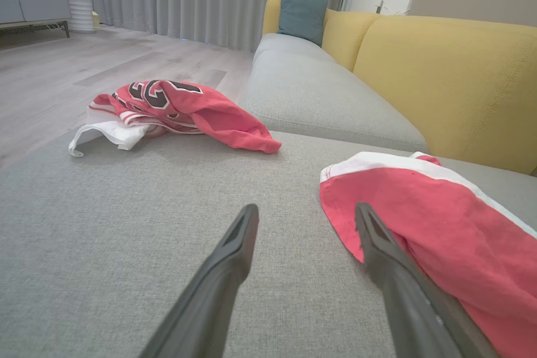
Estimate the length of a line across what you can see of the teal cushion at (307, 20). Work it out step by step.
Actual size ≈ 44.1 cm
Endpoints: (279, 16), (323, 23)
Apparent size = √((323 − 279)² + (23 − 16)²) = 45 px
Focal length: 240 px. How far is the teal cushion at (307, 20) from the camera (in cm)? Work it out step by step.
Distance from the camera = focal length × actual size / apparent size = 240 × 44.1 / 45 = 235.2 cm
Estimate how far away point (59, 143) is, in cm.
29.6
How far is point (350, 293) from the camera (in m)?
0.201
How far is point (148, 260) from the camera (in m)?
0.188
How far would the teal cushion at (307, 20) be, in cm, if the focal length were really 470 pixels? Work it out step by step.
Distance from the camera = focal length × actual size / apparent size = 470 × 44.1 / 45 = 460.6 cm
